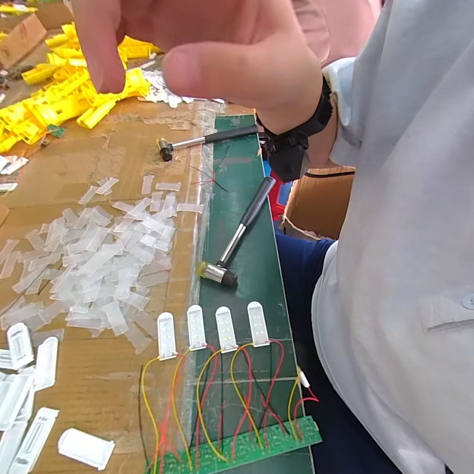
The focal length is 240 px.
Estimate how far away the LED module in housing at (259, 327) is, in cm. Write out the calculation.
Endpoints: (254, 301), (261, 346)
Actual span ≈ 6.2 cm
Apparent span = √((261 - 254)² + (346 - 301)²) = 46 px
Depth = focal length · actual span / apparent span = 240 · 6.2 / 46 = 32.3 cm
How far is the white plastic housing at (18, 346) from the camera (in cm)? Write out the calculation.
Endpoints: (16, 323), (24, 366)
Actual span ≈ 5.6 cm
Apparent span = √((24 - 16)² + (366 - 323)²) = 44 px
Depth = focal length · actual span / apparent span = 240 · 5.6 / 44 = 30.5 cm
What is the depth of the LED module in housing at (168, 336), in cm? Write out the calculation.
Endpoints: (165, 312), (168, 359)
Actual span ≈ 6.2 cm
Apparent span = √((168 - 165)² + (359 - 312)²) = 47 px
Depth = focal length · actual span / apparent span = 240 · 6.2 / 47 = 31.7 cm
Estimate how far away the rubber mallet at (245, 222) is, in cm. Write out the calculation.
Endpoints: (265, 177), (223, 286)
Actual span ≈ 20.1 cm
Apparent span = √((265 - 223)² + (286 - 177)²) = 117 px
Depth = focal length · actual span / apparent span = 240 · 20.1 / 117 = 41.2 cm
